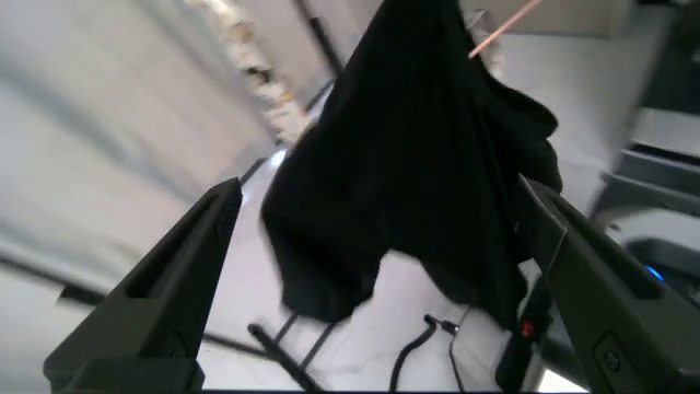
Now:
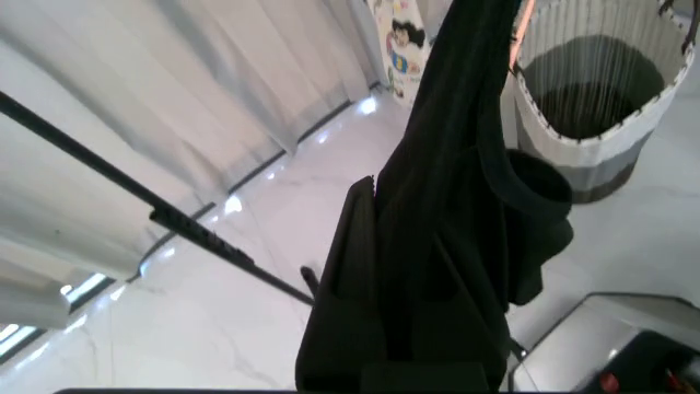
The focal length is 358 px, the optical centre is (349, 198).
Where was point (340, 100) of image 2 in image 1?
[252, 160]
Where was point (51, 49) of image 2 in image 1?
out of view
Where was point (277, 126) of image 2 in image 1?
[195, 198]
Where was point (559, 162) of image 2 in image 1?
hidden
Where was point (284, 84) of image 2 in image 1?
[193, 158]
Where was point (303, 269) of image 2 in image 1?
[250, 327]
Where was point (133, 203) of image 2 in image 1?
[54, 315]
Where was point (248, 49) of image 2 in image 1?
[149, 133]
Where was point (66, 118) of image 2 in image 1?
out of view
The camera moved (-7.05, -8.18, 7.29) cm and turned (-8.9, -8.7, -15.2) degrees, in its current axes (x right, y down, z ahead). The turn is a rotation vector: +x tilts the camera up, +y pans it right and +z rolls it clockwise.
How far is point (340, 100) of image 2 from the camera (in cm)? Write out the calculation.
Same point in image 1: (252, 160)
Lens distortion: small
Corrected for the turn = (252, 160) rotated by (8.9, 8.7, 15.2) degrees = (326, 87)
Disparity in x = 326 - 340 = -14 px
Pixels from centre = 326 - 349 = -23 px
Depth = (focal length · move right - pixels from centre · move ahead) / disparity = (358 · (-7.05) - (-23) · 7.29) / (-14) = (-2523.9 - (-167.67)) / (-14) = -2356.23 / (-14) = 168.3 cm
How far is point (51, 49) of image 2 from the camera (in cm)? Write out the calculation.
Same point in image 1: out of view, so can't triangulate
Depth by eye ≈ 103.9 cm
